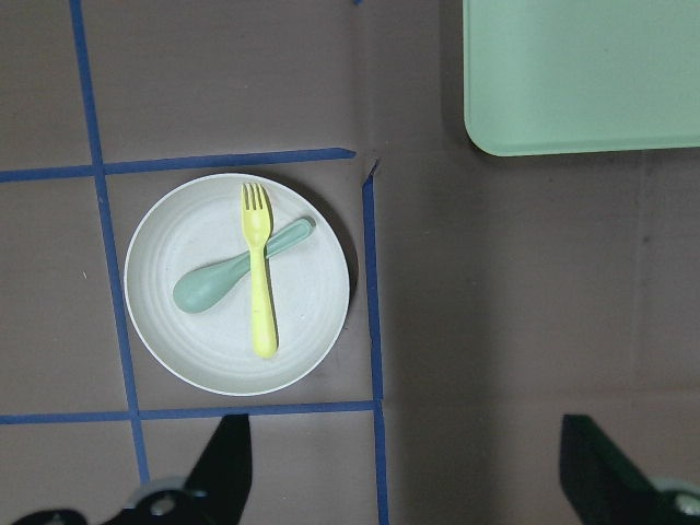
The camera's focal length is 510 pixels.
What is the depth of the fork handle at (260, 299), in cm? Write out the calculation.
Physical size ≈ 10.4 cm
Opposite edges: (256, 249), (266, 358)
Size in the image = √((266 - 256)² + (358 - 249)²) = 109 px
Distance from the camera = focal length × physical size / size in the image = 510 × 10.4 / 109 = 48.7 cm
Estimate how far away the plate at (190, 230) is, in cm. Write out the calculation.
Physical size ≈ 20.2 cm
Opposite edges: (155, 203), (316, 364)
Size in the image = √((316 - 155)² + (364 - 203)²) = 228 px
Distance from the camera = focal length × physical size / size in the image = 510 × 20.2 / 228 = 45.2 cm
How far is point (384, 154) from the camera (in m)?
0.449
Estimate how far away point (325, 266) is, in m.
0.466
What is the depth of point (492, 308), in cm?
47.0
